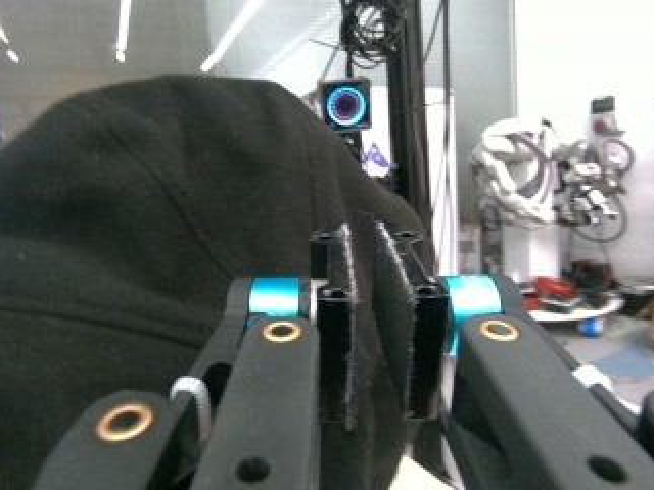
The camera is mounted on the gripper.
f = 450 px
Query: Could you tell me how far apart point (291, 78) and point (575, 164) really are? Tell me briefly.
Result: About 6.3 ft.
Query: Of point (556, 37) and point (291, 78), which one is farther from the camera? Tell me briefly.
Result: Point (556, 37) sits farther back.
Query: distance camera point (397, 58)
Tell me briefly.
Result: 4.1 ft.
